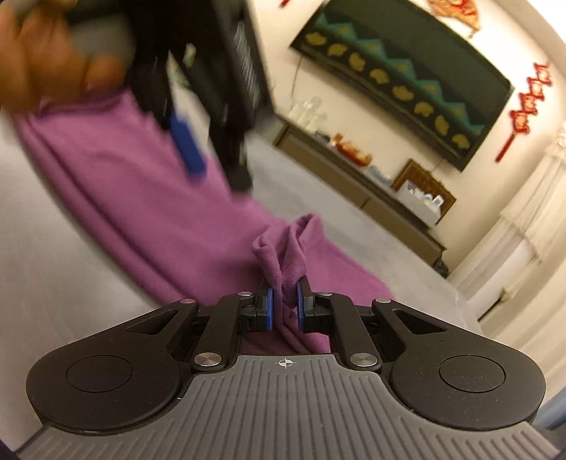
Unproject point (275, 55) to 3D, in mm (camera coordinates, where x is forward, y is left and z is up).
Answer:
(1493, 82, 1163)

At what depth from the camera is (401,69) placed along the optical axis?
130.4cm

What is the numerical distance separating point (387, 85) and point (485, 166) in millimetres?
918

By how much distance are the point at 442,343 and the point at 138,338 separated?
0.085 m

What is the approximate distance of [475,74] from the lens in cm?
118.7

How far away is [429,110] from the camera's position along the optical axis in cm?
136.2

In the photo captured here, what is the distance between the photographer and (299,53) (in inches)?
55.52

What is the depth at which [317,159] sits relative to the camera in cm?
135.2

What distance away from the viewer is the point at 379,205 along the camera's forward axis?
1.360m

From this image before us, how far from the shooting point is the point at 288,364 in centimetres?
5.9

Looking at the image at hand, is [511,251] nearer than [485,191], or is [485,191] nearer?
[511,251]

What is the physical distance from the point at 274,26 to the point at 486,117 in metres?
1.547

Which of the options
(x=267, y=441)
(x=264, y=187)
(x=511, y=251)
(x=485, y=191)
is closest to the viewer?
(x=267, y=441)

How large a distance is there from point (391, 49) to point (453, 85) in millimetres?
459

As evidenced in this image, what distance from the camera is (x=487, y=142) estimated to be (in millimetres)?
1405

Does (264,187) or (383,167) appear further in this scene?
(383,167)

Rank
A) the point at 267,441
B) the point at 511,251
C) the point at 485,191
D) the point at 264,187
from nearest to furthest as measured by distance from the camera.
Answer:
the point at 267,441 → the point at 264,187 → the point at 511,251 → the point at 485,191

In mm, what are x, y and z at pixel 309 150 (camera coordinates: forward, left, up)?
(1348, -114, 415)

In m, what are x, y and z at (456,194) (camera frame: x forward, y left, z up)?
(1.584, -1.187, 0.252)

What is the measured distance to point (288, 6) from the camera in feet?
4.403

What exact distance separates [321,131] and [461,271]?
1.333 meters

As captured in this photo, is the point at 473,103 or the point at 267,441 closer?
the point at 267,441

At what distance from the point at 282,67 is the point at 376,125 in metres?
0.727
